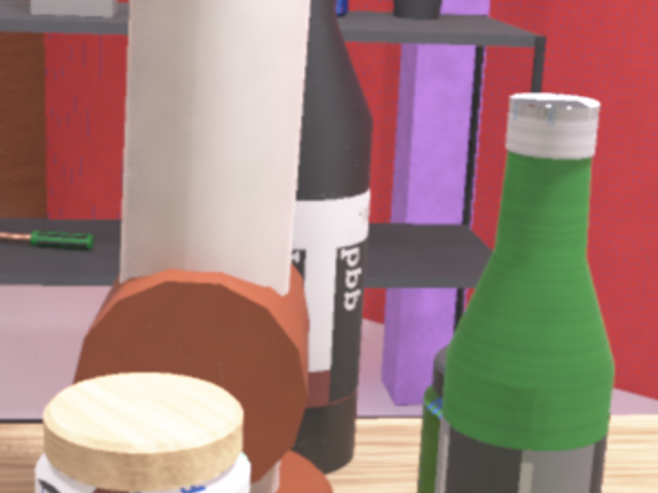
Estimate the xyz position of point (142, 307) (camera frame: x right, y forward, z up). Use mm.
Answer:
(-74, 510, -24)

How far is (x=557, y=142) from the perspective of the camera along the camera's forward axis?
42.9 centimetres

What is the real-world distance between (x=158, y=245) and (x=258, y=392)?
7.2 centimetres

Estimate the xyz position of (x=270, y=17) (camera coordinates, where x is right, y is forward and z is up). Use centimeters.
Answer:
(-2.3, 50.3, 8.9)

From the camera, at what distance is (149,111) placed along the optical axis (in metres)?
0.514

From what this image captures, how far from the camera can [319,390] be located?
2.189 ft

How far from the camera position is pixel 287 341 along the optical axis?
51.4 centimetres

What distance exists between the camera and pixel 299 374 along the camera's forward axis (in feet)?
1.697

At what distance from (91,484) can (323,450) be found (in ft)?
1.047

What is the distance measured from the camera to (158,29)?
1.651 feet

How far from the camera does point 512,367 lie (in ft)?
1.436

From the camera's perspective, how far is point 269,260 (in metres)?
0.534

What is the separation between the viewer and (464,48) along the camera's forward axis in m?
2.618

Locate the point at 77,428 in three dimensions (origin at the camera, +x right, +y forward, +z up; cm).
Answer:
(-7.3, 37.1, -5.3)
